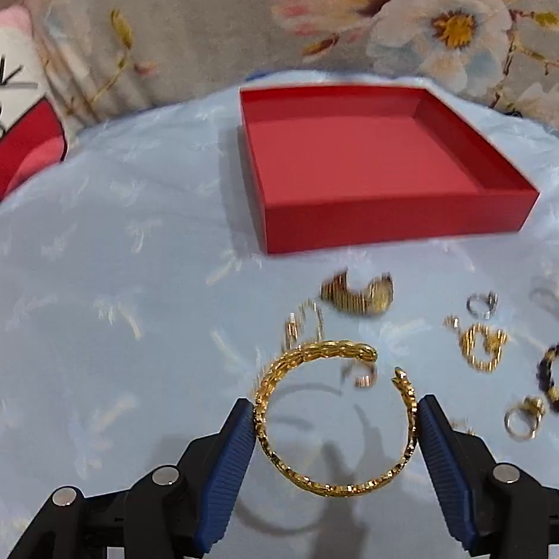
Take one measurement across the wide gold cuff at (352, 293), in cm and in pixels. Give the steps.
Real span ≈ 4.5 cm
Opposite edges: (320, 290), (393, 297)
Span in pixels = √((393 - 320)² + (297 - 290)²) = 73 px
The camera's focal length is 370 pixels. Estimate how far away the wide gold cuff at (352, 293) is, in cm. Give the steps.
Depth = focal length × real span / span in pixels = 370 × 4.5 / 73 = 22.8 cm
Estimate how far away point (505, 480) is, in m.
0.07
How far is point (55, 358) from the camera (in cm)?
17.9
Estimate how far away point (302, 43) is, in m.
0.41
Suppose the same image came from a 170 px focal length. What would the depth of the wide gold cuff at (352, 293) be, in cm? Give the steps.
Depth = focal length × real span / span in pixels = 170 × 4.5 / 73 = 10.5 cm
